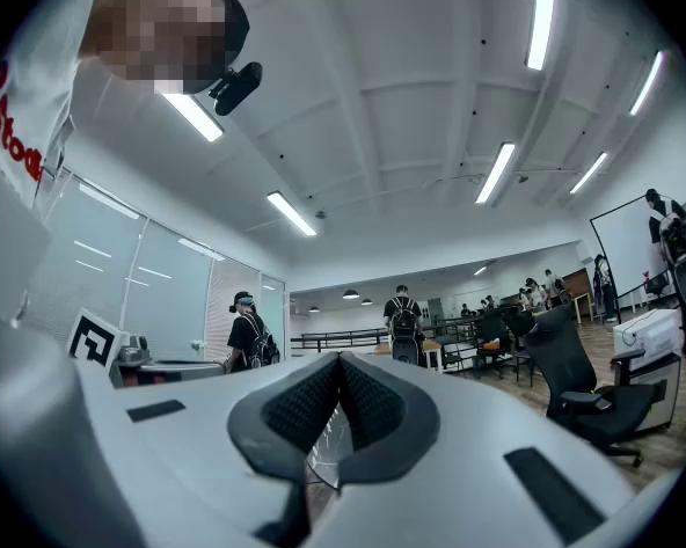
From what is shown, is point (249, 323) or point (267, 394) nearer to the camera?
point (267, 394)

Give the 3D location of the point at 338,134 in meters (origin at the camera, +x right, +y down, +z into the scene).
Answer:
(-0.056, -2.063, 2.171)

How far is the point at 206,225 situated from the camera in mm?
2343

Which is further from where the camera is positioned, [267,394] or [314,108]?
[314,108]

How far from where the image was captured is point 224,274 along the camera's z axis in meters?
2.575

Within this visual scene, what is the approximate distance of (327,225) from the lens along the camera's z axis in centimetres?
432.1

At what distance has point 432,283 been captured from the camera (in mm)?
4477

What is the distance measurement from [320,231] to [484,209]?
4109 millimetres

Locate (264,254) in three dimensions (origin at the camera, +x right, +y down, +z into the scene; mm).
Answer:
(-1748, -434, 3693)

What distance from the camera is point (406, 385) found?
2.59 inches

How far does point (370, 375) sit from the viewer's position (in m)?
0.079

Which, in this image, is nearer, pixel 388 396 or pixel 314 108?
pixel 388 396

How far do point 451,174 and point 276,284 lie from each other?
4371 millimetres

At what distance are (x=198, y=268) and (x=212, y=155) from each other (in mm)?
1700

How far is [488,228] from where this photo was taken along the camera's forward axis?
3.232 meters

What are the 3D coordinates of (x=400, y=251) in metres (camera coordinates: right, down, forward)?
(1.272, -0.485, 3.752)

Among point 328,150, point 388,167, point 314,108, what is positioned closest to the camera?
point 314,108

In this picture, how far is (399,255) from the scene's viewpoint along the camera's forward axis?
12.279 feet

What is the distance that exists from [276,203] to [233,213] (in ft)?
4.596

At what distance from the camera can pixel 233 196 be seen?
2.754 m

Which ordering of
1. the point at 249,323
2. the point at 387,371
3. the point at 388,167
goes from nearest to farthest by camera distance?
1. the point at 387,371
2. the point at 249,323
3. the point at 388,167

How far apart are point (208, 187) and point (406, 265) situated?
13.564ft

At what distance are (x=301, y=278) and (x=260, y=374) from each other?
4.376 m
